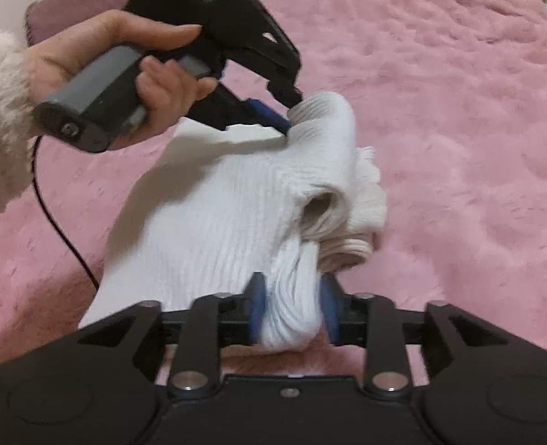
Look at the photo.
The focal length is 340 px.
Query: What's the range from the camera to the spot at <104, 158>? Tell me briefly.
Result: Relative to the camera, the spot at <104, 158> sits at a depth of 45.1cm.
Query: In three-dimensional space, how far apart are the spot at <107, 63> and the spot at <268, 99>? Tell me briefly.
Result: The straight-line distance between the spot at <107, 63> and the spot at <268, 99> is 32.8cm.
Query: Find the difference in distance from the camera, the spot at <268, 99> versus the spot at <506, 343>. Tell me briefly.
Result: Relative to the camera, the spot at <268, 99> is deeper than the spot at <506, 343> by 39.8cm.
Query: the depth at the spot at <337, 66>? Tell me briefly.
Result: The spot at <337, 66> has a depth from the camera of 50.2cm.
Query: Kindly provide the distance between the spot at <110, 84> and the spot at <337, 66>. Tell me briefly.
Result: The direct distance between the spot at <110, 84> and the spot at <337, 66> works out to 43.4cm.
